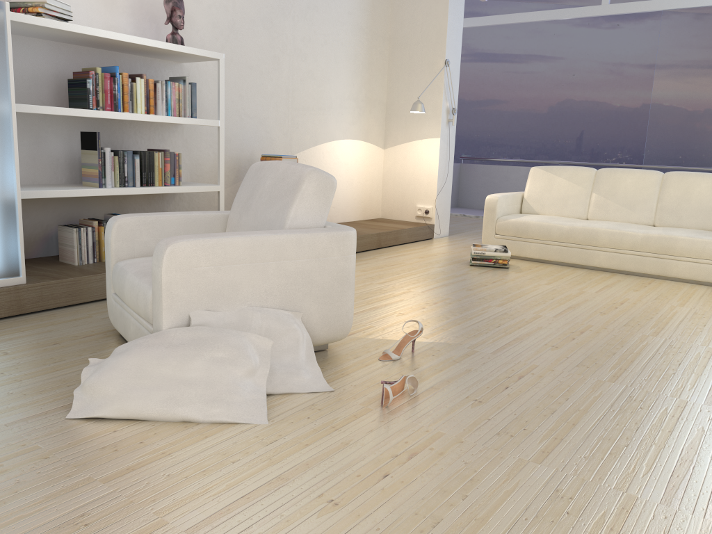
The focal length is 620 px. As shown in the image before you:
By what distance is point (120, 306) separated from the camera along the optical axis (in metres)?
2.82

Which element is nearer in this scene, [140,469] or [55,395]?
[140,469]

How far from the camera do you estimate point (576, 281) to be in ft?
15.5

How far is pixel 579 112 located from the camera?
12992 mm

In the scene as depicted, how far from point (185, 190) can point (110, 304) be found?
1.48 m

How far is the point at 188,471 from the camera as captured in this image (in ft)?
5.81

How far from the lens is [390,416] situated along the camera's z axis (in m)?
2.19

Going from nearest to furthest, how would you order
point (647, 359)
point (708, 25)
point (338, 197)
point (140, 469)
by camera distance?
point (140, 469), point (647, 359), point (338, 197), point (708, 25)

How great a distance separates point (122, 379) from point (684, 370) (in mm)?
2402

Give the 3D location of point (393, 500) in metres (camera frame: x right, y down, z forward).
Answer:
(0.10, 0.63, 1.66)

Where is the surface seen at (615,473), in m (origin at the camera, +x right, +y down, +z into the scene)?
(0.78, 0.62, 1.86)

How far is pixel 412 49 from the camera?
6627 mm

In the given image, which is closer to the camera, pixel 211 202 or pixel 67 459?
pixel 67 459

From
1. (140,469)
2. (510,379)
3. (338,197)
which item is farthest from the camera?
(338,197)

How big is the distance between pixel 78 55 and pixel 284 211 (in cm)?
226

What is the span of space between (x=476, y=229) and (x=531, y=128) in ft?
20.2

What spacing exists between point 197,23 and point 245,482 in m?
3.97

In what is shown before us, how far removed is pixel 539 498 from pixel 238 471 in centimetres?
85

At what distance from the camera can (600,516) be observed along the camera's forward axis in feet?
5.34

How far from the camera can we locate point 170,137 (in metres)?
4.65

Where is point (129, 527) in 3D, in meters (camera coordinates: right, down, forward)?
(-0.55, 0.63, 1.50)

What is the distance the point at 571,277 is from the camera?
489 cm

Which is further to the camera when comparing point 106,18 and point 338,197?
point 338,197
